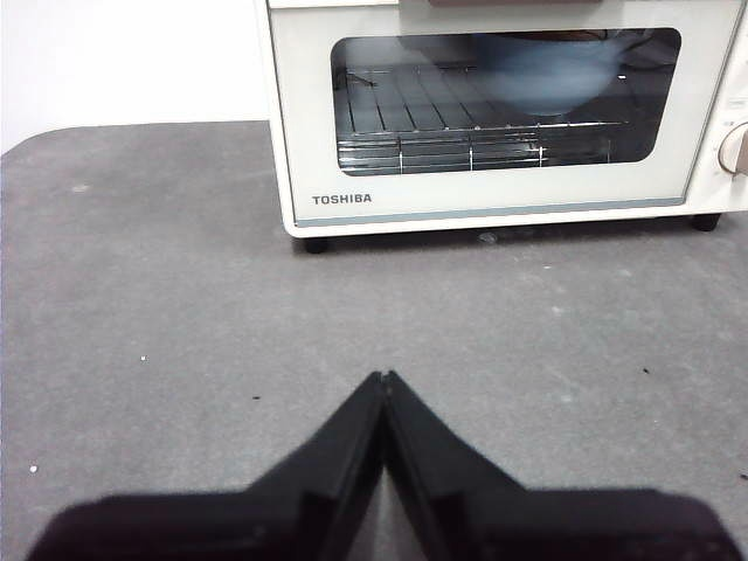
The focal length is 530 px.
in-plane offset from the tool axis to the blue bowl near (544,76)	Right by 0.099m / up by 0.074m.
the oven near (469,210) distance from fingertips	0.276m.
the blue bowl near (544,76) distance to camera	0.331m.
